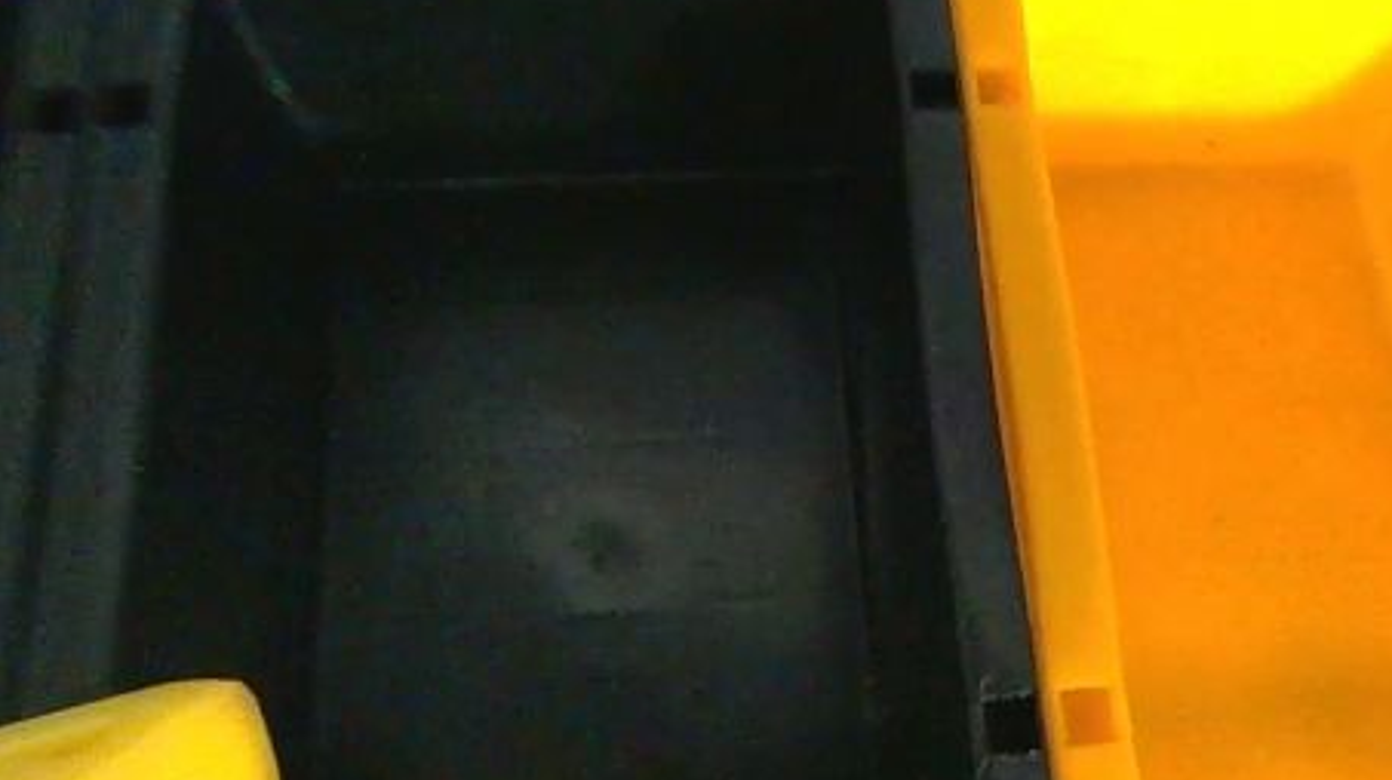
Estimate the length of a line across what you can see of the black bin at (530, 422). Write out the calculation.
True size: about 11.7 cm
Edge pixels: (56, 471), (1000, 471)
Size in pixels = 1000 - 56 = 944 px
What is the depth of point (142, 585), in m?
0.15
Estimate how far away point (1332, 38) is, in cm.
22.3
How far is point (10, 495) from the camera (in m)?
0.14
